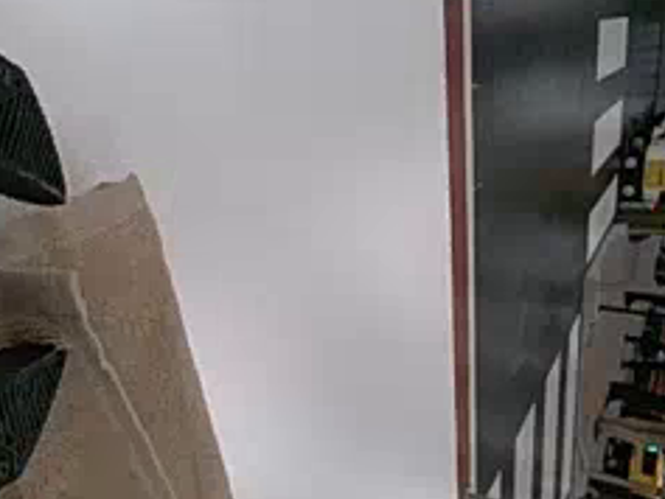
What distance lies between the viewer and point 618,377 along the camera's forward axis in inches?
318.47

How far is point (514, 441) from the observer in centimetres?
453.9

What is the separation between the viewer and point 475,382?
360.1 cm

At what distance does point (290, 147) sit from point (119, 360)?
0.602 feet

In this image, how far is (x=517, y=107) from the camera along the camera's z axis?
3.88m

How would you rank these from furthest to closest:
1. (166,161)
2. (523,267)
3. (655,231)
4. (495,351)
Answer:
1. (655,231)
2. (523,267)
3. (495,351)
4. (166,161)

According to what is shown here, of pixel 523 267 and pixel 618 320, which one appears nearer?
pixel 523 267

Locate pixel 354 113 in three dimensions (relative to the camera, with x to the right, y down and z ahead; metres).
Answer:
(0.015, -0.101, 0.459)

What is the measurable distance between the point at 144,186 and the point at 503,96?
3.62 m

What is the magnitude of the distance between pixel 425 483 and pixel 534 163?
4007 millimetres

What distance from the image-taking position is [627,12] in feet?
23.64

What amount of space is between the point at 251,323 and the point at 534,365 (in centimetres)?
484.7

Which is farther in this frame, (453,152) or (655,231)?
(655,231)

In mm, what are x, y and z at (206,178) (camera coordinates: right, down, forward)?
(-68, -38, 324)

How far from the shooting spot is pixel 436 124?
59.6 centimetres

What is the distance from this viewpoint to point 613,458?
801.8cm

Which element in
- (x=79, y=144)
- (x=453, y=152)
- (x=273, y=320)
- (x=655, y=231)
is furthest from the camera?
(x=655, y=231)

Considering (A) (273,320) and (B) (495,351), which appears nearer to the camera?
(A) (273,320)

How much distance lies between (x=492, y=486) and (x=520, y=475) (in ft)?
2.71

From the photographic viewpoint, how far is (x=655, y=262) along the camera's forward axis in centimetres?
885.3

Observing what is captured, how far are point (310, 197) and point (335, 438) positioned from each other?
0.19 metres

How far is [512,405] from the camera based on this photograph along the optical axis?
434.3 cm

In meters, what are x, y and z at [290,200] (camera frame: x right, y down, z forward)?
(-0.028, -0.031, 0.394)
